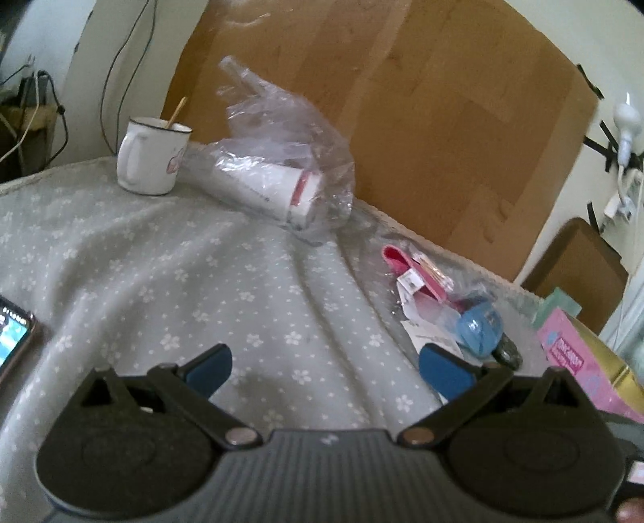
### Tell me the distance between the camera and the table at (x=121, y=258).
around 18.4 cm

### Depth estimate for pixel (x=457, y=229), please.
around 48.4 cm

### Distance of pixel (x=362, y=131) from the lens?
around 42.3 cm

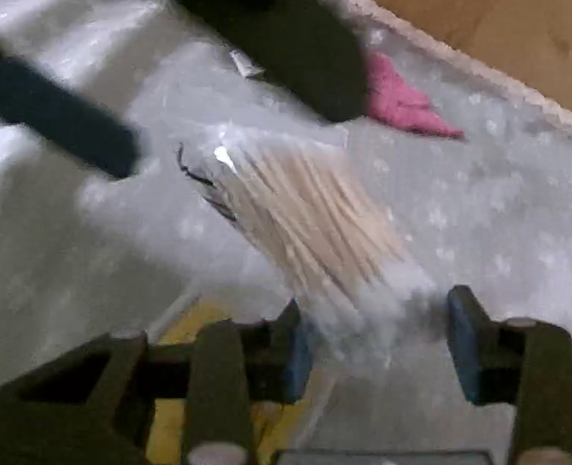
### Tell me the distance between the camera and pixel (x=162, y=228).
around 20.3 cm

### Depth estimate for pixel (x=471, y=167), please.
around 36.5 cm

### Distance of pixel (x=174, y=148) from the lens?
around 24.8 cm

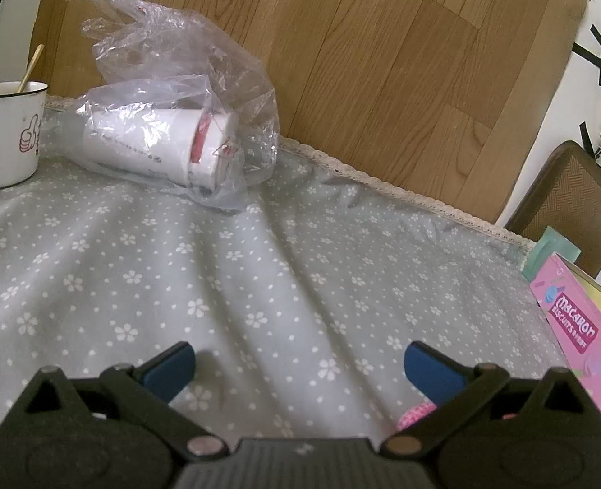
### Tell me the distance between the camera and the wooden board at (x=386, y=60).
around 34.4 cm

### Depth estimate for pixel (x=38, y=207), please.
around 19.1 cm

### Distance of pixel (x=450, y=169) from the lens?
around 42.7 cm

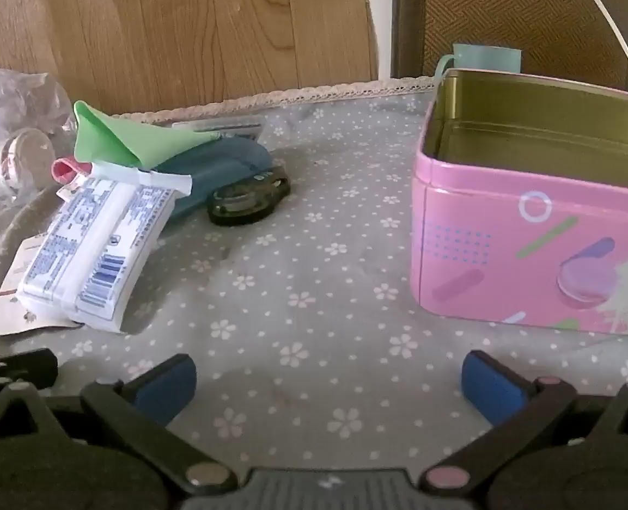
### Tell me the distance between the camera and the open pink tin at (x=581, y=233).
around 12.2 cm

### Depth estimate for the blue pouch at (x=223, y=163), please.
around 28.5 cm

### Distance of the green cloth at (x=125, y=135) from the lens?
around 22.4 cm

